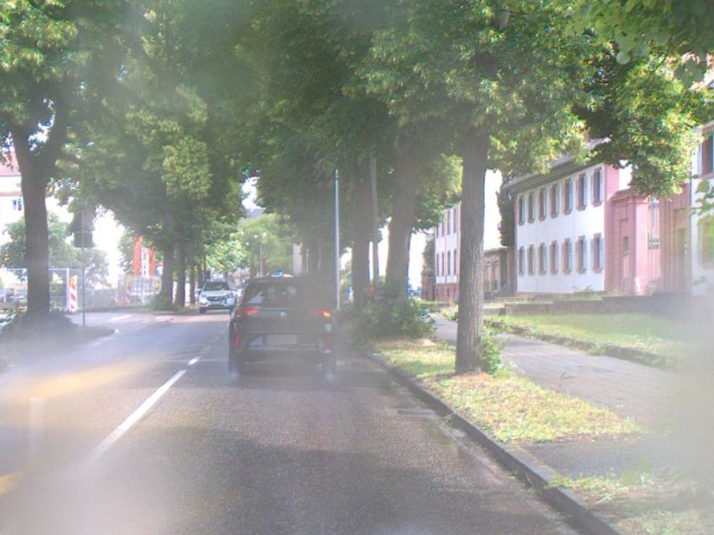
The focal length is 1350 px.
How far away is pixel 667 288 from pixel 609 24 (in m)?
41.6

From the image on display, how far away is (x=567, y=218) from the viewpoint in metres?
69.8

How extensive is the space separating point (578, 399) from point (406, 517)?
22.3ft

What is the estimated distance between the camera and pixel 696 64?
8.41m

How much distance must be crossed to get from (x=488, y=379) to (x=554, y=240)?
56.5m

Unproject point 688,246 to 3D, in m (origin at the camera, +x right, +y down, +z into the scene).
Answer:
(12.11, -0.72, 49.76)

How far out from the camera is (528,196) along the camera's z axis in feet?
264

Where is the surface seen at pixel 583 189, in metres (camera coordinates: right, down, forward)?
(11.18, -3.65, 67.31)

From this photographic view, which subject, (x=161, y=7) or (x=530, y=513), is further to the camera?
(x=161, y=7)

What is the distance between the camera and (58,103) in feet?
104

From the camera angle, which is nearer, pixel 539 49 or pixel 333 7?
pixel 539 49

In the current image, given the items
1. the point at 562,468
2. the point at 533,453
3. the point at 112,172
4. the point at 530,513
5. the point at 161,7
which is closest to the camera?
the point at 530,513

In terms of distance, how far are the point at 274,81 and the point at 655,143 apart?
13465 mm

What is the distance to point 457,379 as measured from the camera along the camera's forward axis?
59.9ft

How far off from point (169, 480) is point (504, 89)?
10180 mm

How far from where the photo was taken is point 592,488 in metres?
9.30

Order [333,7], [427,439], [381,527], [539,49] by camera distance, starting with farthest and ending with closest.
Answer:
[333,7]
[539,49]
[427,439]
[381,527]

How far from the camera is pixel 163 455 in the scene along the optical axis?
36.7 feet

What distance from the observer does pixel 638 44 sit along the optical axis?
8.52 m

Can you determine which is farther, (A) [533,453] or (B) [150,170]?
(B) [150,170]

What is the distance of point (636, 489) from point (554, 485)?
1.00 metres

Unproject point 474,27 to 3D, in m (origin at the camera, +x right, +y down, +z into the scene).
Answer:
(1.62, -3.15, 18.70)

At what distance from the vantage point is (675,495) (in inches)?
334
